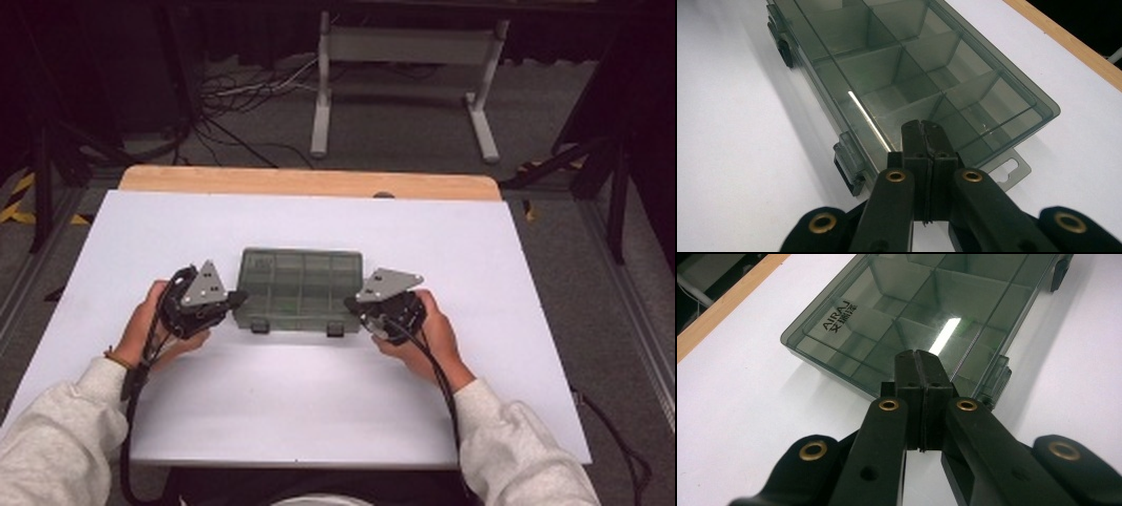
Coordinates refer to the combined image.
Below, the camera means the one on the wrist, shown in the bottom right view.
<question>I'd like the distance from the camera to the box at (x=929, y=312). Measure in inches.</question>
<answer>Approximately 7.0 in.</answer>
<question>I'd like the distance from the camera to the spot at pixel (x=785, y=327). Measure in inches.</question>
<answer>Approximately 9.3 in.</answer>
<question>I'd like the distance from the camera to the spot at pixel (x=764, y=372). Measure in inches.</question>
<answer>Approximately 8.4 in.</answer>
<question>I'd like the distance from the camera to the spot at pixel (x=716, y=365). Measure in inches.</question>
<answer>Approximately 9.3 in.</answer>
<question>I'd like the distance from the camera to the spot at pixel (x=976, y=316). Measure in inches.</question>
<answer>Approximately 6.7 in.</answer>
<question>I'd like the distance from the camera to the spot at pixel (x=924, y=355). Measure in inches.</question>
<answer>Approximately 4.6 in.</answer>
